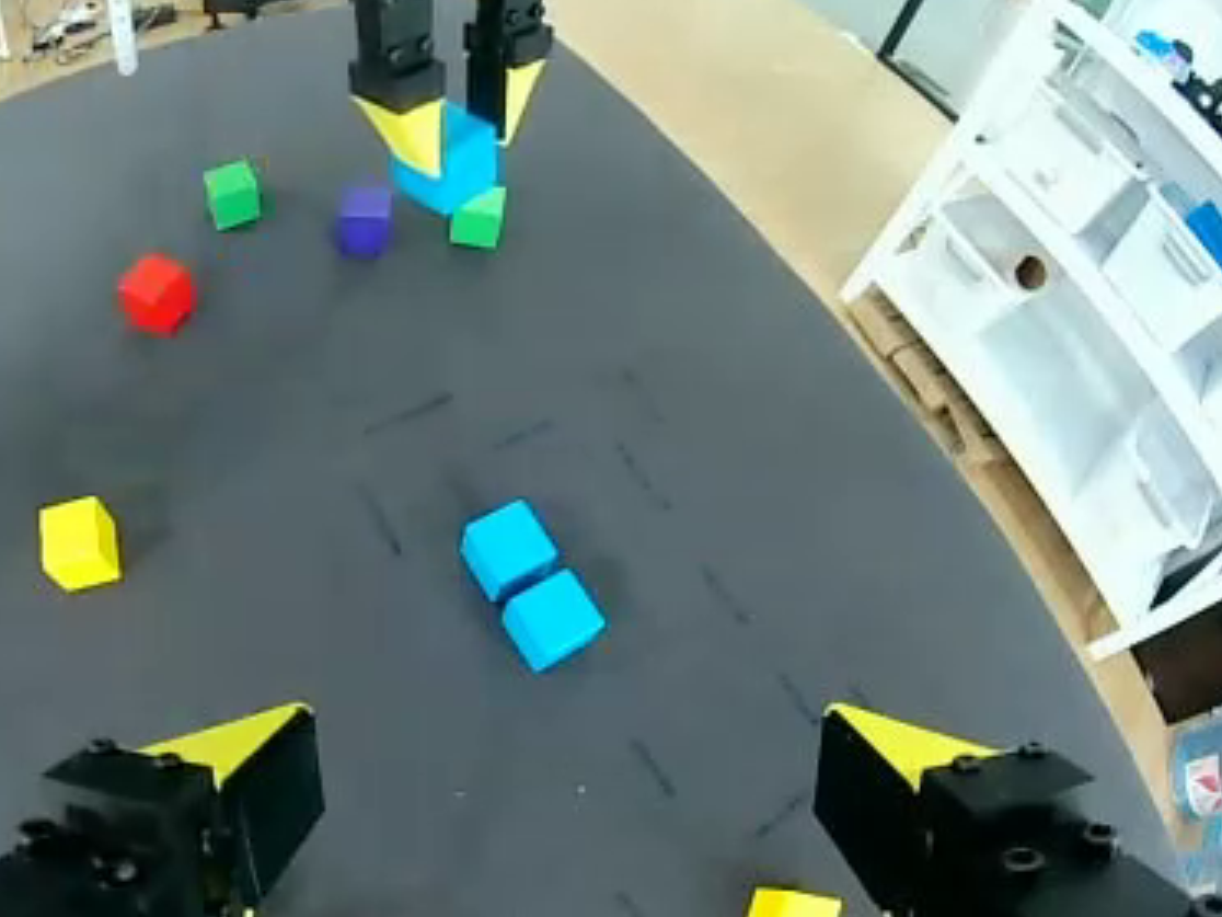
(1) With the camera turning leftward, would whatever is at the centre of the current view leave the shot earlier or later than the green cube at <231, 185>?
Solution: earlier
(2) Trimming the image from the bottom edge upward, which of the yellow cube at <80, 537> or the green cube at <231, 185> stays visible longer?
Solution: the green cube
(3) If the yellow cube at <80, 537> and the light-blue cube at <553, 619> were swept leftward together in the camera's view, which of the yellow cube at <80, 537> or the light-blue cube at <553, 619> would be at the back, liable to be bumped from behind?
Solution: the light-blue cube
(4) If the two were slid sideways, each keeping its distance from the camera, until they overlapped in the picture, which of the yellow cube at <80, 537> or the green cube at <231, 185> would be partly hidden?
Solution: the green cube
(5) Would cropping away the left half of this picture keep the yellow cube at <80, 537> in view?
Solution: no
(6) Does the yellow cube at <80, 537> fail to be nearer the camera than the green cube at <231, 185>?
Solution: no
